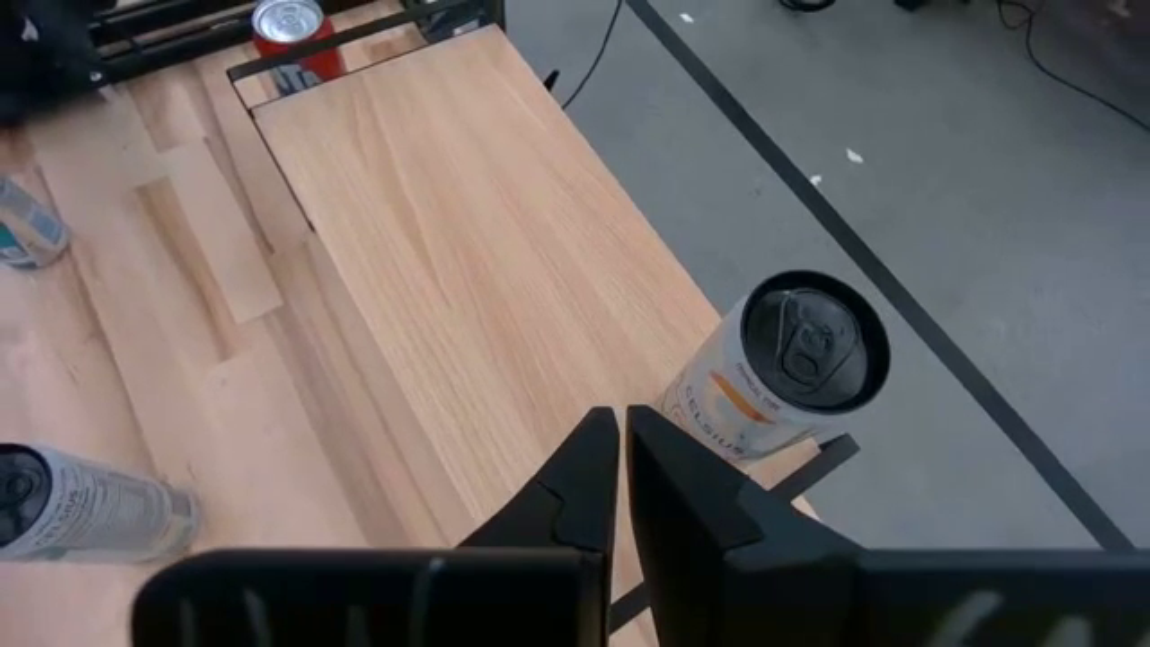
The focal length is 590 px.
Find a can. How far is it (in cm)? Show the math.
Pixel: (787, 367)
Edges: (724, 317), (828, 421)
Size in pixels = √((828 − 724)² + (421 − 317)²) = 147 px
Real size ≈ 5.0 cm
Depth = focal length × real size ÷ size in pixels = 590 × 5.0 ÷ 147 = 20.1 cm
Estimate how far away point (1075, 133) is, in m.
1.921
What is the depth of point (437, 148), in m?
0.410
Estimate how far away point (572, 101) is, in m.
1.740
